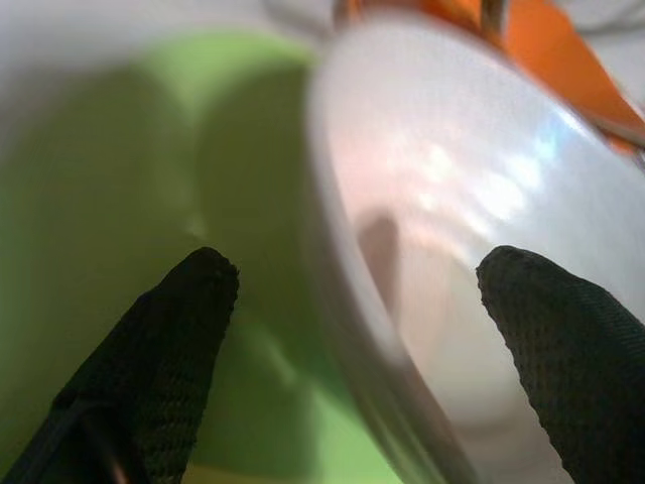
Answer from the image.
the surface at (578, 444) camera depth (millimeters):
69
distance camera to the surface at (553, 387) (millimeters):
76
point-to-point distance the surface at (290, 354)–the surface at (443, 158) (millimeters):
92
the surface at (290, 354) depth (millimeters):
108
